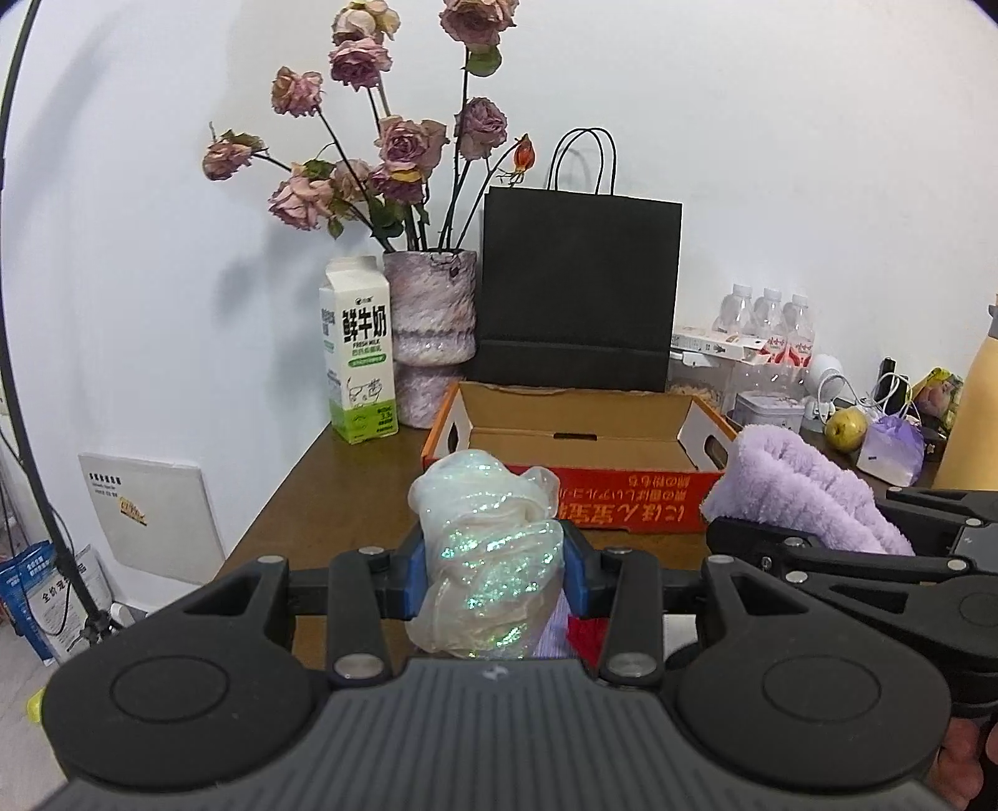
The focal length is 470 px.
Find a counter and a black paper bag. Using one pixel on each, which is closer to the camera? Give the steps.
Counter: at (300, 500), depth ≈ 45.9 cm
Black paper bag: at (577, 294), depth ≈ 58.1 cm
Compare the depths: 45.9 < 58.1
Closer: counter
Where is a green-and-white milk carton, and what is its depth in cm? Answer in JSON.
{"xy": [360, 362], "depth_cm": 56.3}
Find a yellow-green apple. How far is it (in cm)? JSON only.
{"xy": [847, 428], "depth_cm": 57.1}
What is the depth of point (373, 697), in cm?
5.2
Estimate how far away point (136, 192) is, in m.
0.61
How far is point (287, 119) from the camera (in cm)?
58.3
